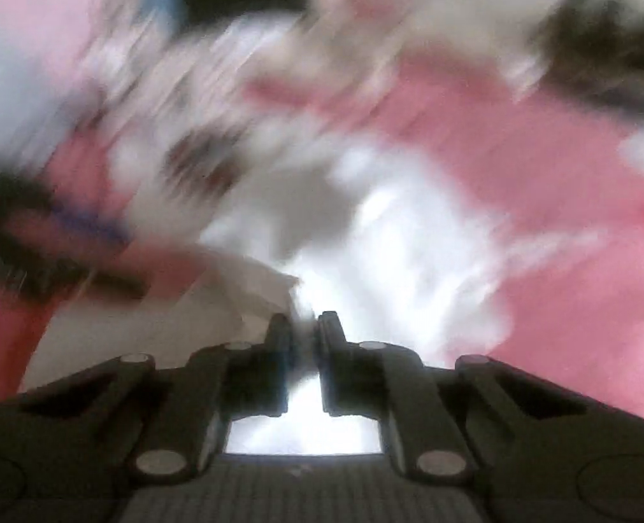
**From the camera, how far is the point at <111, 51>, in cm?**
roughly 47.1 cm

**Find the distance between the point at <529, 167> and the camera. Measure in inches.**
roughly 20.1 in

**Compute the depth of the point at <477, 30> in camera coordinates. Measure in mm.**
roughly 639 mm

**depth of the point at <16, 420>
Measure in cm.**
roughly 6.0 cm

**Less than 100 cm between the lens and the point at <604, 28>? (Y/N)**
Y

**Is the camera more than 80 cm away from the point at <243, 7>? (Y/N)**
N

